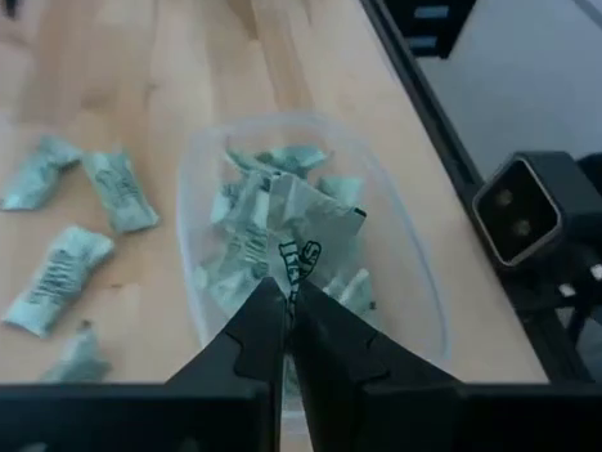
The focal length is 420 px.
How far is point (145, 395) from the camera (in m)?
0.035
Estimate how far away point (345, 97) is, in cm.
29.5
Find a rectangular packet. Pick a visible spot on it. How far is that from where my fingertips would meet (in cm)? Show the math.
Where the fingertips would meet: pixel (287, 297), depth: about 11.0 cm
Rectangular packet: pixel (81, 247), depth: about 21.5 cm
Forward = object depth - fingertip depth = 21.5 - 11.0 = 10.5 cm
Right of the fingertips: about -9.7 cm
Down from the fingertips: about -0.7 cm
Straight-line distance = sqrt(forward^2 + right^2 + down^2) = sqrt(10.5^2 + (-9.7)^2 + (-0.7)^2) = 14.3 cm
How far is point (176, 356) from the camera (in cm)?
19.2
